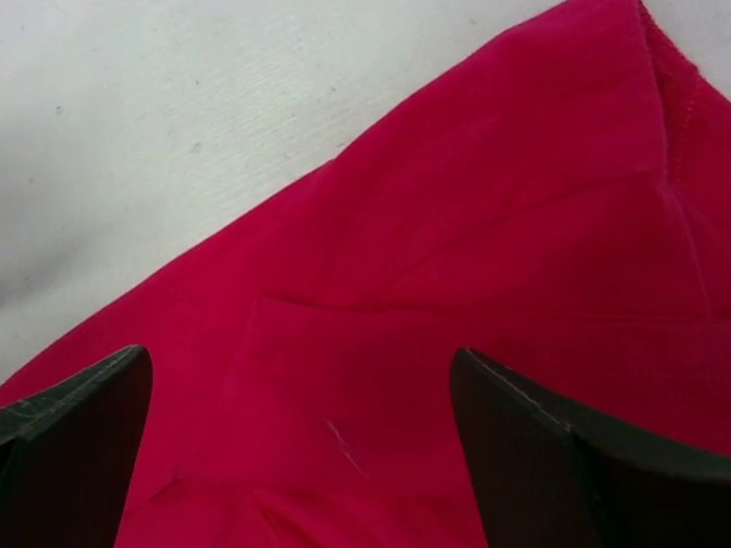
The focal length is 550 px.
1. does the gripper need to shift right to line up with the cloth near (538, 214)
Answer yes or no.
yes
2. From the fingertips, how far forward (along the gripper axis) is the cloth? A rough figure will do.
6 centimetres
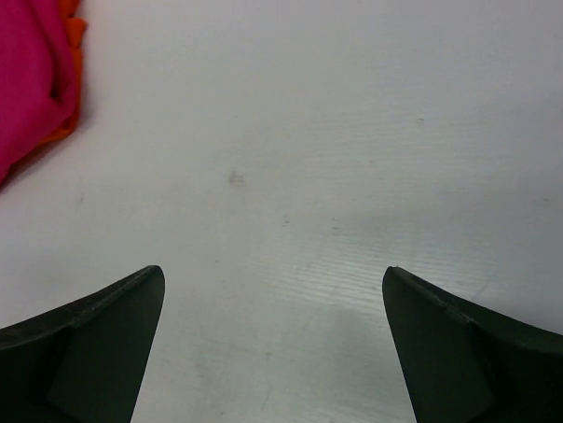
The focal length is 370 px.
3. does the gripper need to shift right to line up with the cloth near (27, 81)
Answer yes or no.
no
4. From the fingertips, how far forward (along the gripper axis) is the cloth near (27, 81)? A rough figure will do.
28 centimetres
